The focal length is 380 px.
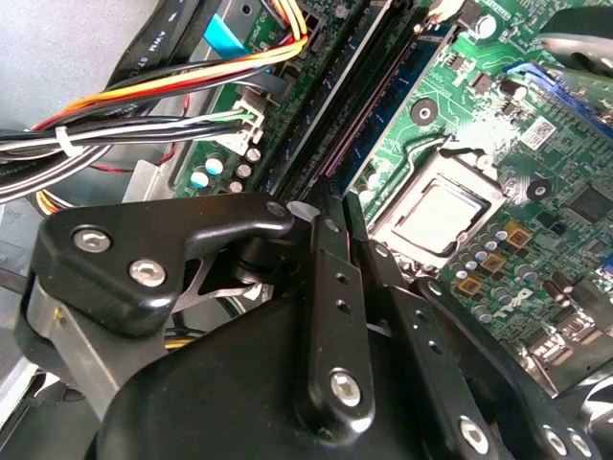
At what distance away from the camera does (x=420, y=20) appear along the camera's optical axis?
13.8 cm

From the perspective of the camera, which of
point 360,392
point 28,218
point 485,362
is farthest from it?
point 28,218

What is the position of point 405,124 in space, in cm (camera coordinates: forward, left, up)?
(16.8, -4.4, 4.6)

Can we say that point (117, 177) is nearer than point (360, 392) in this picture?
No

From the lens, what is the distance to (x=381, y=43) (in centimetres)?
14.4

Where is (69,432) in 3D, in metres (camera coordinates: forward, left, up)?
(0.203, 0.128, -0.111)

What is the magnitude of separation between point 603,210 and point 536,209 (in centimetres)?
3.4

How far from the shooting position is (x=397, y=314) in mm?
96

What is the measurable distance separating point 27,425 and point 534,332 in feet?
0.973

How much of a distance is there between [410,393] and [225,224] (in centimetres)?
5.9

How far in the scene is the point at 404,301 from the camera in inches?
3.99

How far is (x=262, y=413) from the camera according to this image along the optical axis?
0.063m

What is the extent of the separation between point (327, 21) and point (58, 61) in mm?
121

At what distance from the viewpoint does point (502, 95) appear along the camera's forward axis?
163mm

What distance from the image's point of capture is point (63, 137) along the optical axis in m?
0.110

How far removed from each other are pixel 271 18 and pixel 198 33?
47 millimetres

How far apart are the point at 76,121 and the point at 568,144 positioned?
7.91 inches

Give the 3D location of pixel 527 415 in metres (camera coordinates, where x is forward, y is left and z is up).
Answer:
(0.085, -0.050, -0.043)

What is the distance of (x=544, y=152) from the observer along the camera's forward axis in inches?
6.96

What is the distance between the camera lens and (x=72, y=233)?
7.4 cm

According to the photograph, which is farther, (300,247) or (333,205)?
(333,205)

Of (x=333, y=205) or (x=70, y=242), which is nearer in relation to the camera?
(x=70, y=242)

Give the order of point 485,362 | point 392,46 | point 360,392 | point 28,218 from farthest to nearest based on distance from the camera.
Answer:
point 28,218
point 392,46
point 485,362
point 360,392
